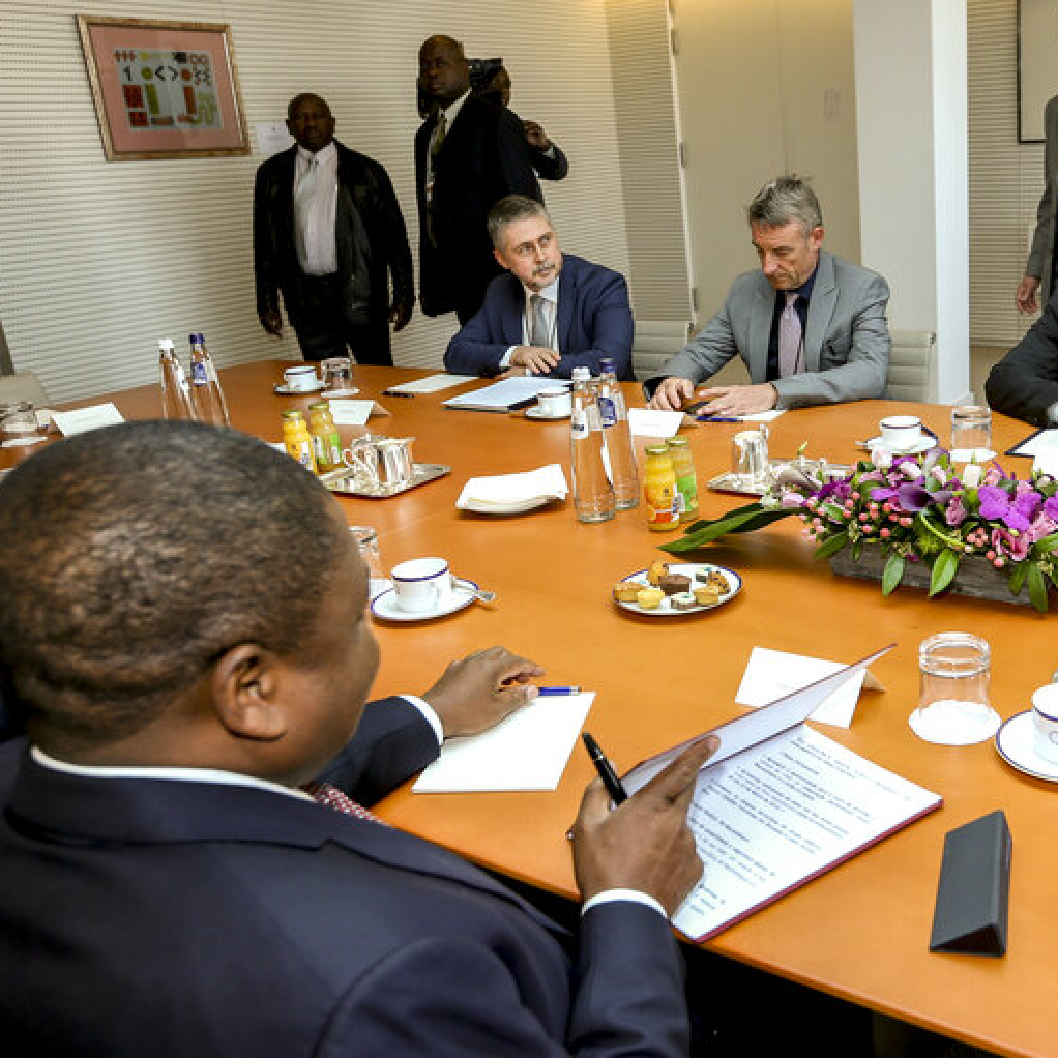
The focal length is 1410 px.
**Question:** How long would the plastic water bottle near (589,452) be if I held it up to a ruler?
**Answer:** Somewhere around 0.2 m.

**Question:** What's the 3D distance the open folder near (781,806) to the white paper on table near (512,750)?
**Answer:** Approximately 0.3 m.

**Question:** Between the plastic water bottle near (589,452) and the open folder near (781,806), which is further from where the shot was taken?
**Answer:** Looks like the plastic water bottle.

